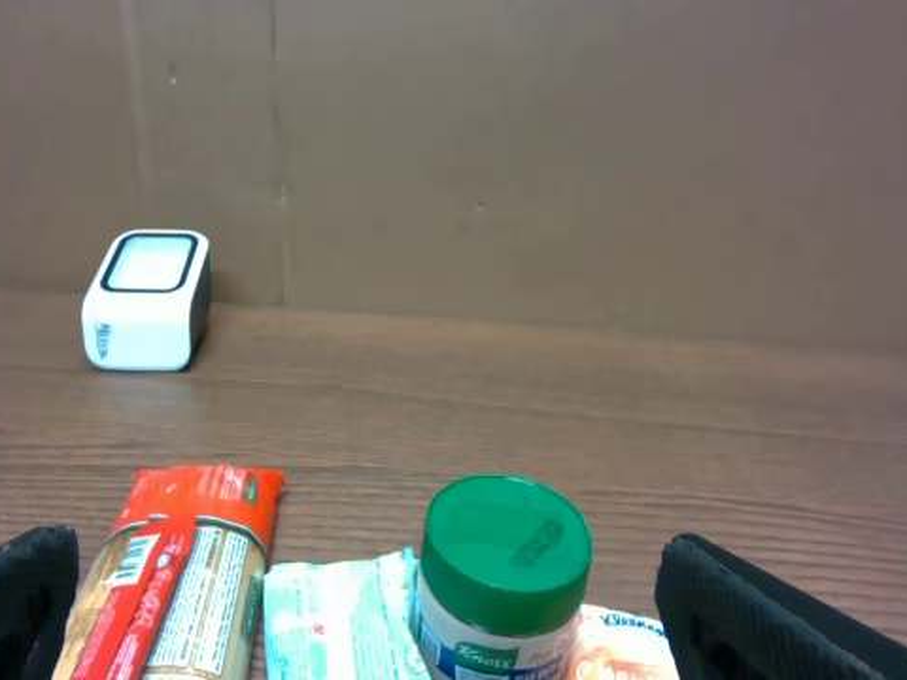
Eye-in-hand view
For the fingers to point straight at the small barcode @ column 127, row 577, how much horizontal and vertical travel is needed?
Answer:
Left by 10.6cm, then down by 13.6cm
I need to point straight at the pale teal packet. How much left/right, how much up/down?
Answer:
Left by 1.4cm, then down by 15.5cm
How far is it, along the gripper's heading, from the fingertips to the small barcode @ column 127, row 577?
Answer:
~12.8cm
You're trying to reach the round green lid. Move left or right?
Answer:
Right
how much further does the gripper need to advance to be level with the round green lid
Answer:
~10.7cm
After going 28cm forward, am I still short of the pale teal packet?
Answer:
No
